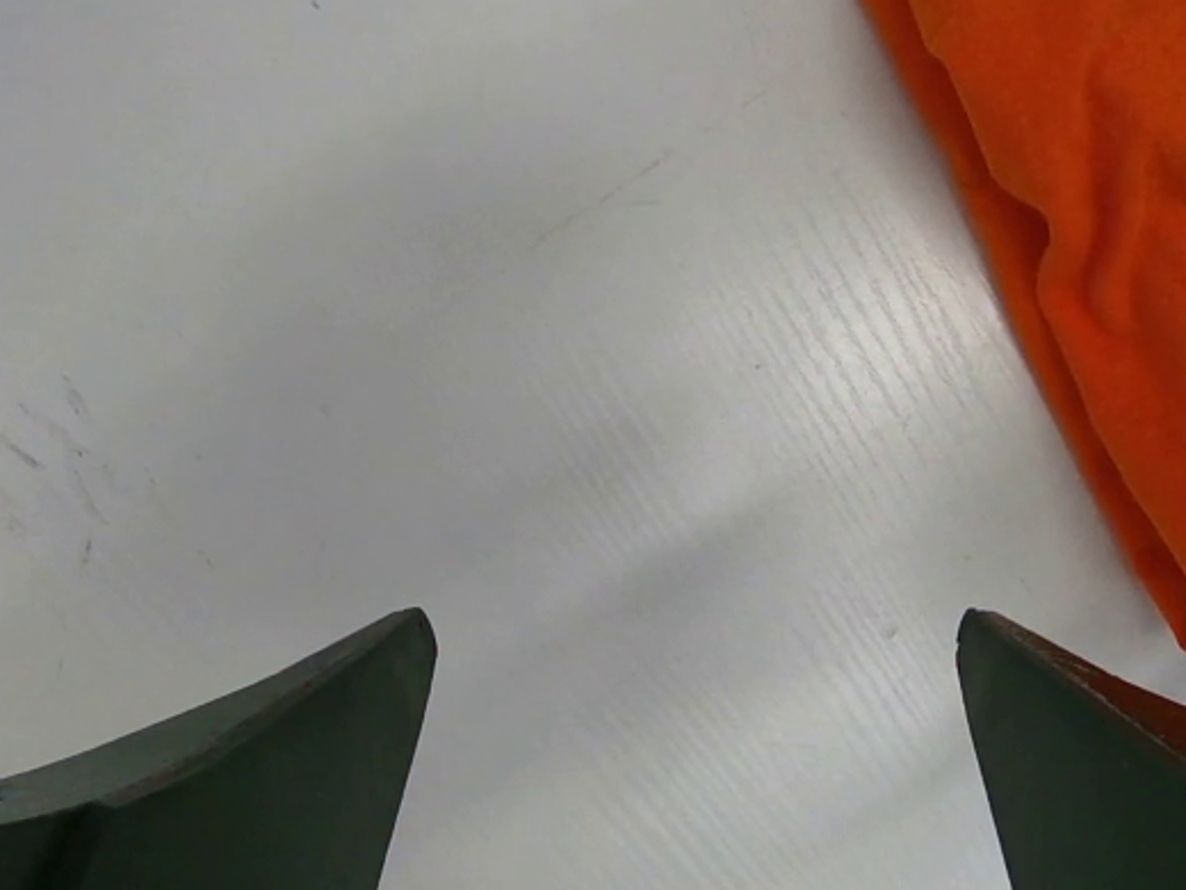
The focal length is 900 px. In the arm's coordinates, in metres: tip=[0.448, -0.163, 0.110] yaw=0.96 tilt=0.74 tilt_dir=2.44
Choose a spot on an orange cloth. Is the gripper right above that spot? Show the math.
Orange cloth: pixel (1184, 147)
Going straight down, the gripper lands at: (666, 539)
Offset right in the picture: about 0.118 m
Offset up in the picture: about 0.095 m
Picture right, in the arm's axes = (cos(yaw), sin(yaw)) = (cos(0.96), sin(0.96)) = (0.574, 0.819)
Picture up, in the arm's axes = (-sin(yaw), cos(yaw)) = (-0.819, 0.574)
Move = offset right * picture right + offset up * picture up = 0.118 * (0.574, 0.819) + 0.095 * (-0.819, 0.574) = (-0.010, 0.151) m
Target = tip + move = (0.448, -0.163) + (-0.010, 0.151) = (0.438, -0.012) m
Length of the move = sqrt((-0.010)^2 + 0.151^2) = 0.151 m
Lined up (within 0.02 m)? 0.151 >= 0.02, so no
